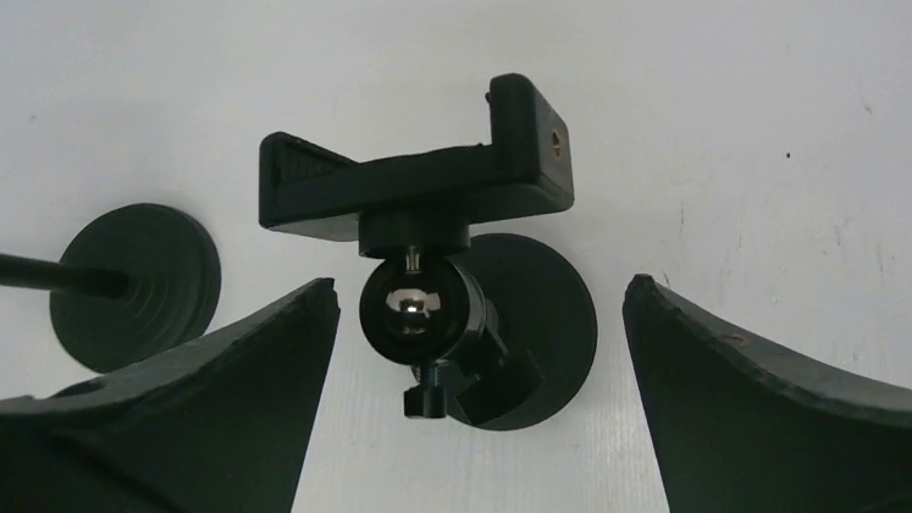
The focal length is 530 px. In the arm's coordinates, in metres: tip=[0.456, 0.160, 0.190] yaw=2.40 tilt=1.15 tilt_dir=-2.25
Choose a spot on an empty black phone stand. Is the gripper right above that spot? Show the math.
Empty black phone stand: pixel (419, 180)
Where the gripper would land: (482, 287)
Offset right in the picture: about -0.007 m
Offset up in the picture: about 0.017 m
Picture right, in the arm's axes = (cos(yaw), sin(yaw)) = (cos(2.40), sin(2.40)) = (-0.737, 0.675)
Picture up, in the arm's axes = (-sin(yaw), cos(yaw)) = (-0.675, -0.737)
Move = offset right * picture right + offset up * picture up = -0.007 * (-0.737, 0.675) + 0.017 * (-0.675, -0.737) = (-0.006, -0.017) m
New position = tip + move = (0.456, 0.160) + (-0.006, -0.017) = (0.450, 0.143) m
Length of the move = sqrt((-0.006)^2 + (-0.017)^2) = 0.018 m
Lined up (within 0.02 m)? 0.018 < 0.02, so yes
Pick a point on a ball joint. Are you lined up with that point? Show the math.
Ball joint: pixel (415, 305)
Where the gripper would land: (482, 287)
Offset right in the picture: about -0.012 m
Offset up in the picture: about -0.008 m
Picture right, in the arm's axes = (cos(yaw), sin(yaw)) = (cos(2.40), sin(2.40)) = (-0.737, 0.675)
Picture up, in the arm's axes = (-sin(yaw), cos(yaw)) = (-0.675, -0.737)
Move = offset right * picture right + offset up * picture up = -0.012 * (-0.737, 0.675) + (-0.008) * (-0.675, -0.737) = (0.014, -0.002) m
New position = tip + move = (0.456, 0.160) + (0.014, -0.002) = (0.470, 0.158) m
Length of the move = sqrt(0.014^2 + (-0.002)^2) = 0.014 m
Lined up (within 0.02 m)? 0.014 < 0.02, so yes
